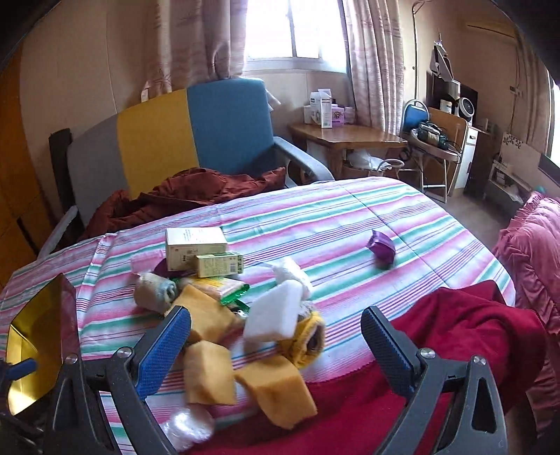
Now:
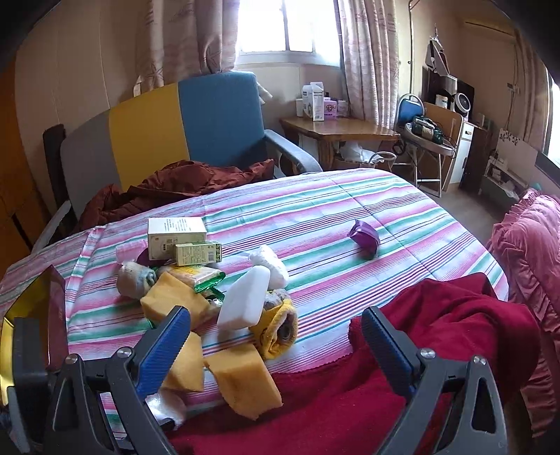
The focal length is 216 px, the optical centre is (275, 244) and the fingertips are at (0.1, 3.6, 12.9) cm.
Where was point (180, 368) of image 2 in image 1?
[211, 383]
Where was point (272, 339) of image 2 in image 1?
[302, 350]
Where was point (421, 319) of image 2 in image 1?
[438, 326]
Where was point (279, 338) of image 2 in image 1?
[308, 349]
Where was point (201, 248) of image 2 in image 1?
[223, 260]
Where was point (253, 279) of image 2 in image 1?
[286, 294]
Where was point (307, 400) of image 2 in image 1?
[336, 407]
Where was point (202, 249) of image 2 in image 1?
[224, 260]
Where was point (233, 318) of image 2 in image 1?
[265, 332]
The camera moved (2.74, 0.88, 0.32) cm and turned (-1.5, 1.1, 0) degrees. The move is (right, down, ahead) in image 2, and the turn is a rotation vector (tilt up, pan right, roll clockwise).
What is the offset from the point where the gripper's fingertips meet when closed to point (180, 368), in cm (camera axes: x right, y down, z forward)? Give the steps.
Match in image 1: (211, 383)
Lens distortion: too large to triangulate
Estimated depth ≈ 15.6 cm
Right of the camera ≈ -8.5 cm
Down from the camera ≈ 11.2 cm
From the fingertips = (right, down, depth) - fingertips = (-8.5, 11.2, 15.6) - (0.1, 3.6, 12.9) = (-8.6, 7.6, 2.7) cm
Would closing now pinch that exact spot? no
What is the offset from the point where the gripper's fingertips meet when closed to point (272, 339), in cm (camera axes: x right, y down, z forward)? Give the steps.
Match in image 1: (302, 350)
Lens distortion: too large to triangulate
Estimated depth ≈ 20.3 cm
Right of the camera ≈ -0.3 cm
Down from the camera ≈ 9.6 cm
From the fingertips = (right, down, depth) - fingertips = (-0.3, 9.6, 20.3) - (0.1, 3.6, 12.9) = (-0.4, 6.0, 7.4) cm
Would closing now pinch that exact spot? no
